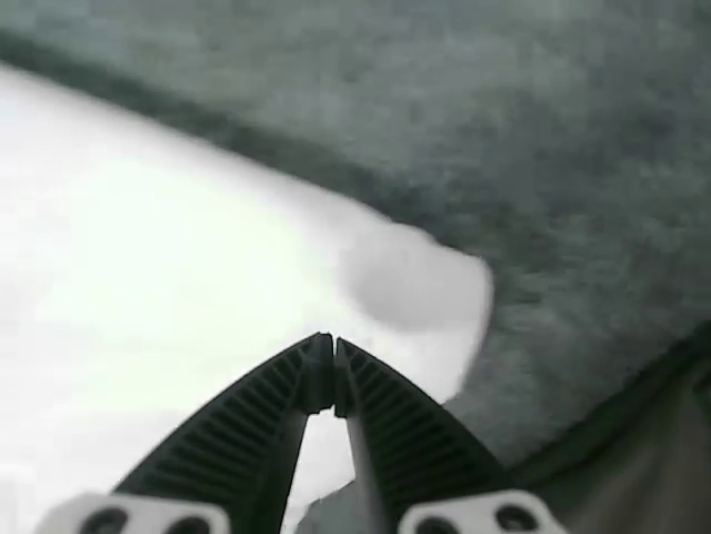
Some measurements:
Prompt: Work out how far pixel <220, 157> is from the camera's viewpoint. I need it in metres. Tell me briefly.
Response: 0.140 m, roughly.

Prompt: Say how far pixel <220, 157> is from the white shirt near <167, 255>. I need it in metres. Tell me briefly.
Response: roughly 0.035 m

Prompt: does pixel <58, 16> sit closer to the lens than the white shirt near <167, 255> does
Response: Yes.

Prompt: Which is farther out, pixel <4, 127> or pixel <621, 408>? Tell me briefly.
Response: pixel <621, 408>

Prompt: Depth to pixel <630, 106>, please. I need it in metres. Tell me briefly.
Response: Roughly 0.135 m from the viewpoint.

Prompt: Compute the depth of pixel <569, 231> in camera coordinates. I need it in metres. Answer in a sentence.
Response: It's 0.149 m away.

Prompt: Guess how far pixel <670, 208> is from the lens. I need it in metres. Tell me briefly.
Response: 0.146 m from the camera.

